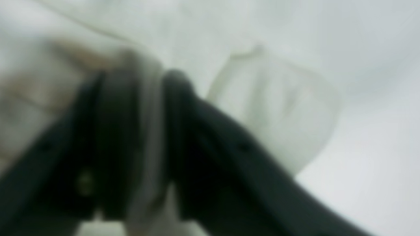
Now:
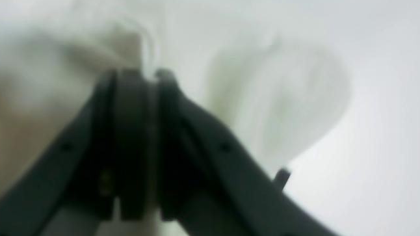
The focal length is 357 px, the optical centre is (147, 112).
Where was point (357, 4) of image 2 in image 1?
[353, 31]
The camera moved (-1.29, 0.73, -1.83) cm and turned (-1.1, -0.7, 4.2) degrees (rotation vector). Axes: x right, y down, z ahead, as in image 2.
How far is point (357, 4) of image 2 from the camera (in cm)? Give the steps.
Match in image 1: (353, 31)
Lens distortion: small
Corrected for the turn = (353, 31) rotated by (1.1, 0.7, -4.2) degrees = (353, 8)
Disparity in x = 353 − 357 = -4 px, too small to triangulate
Estimated depth ≈ 19.3 cm
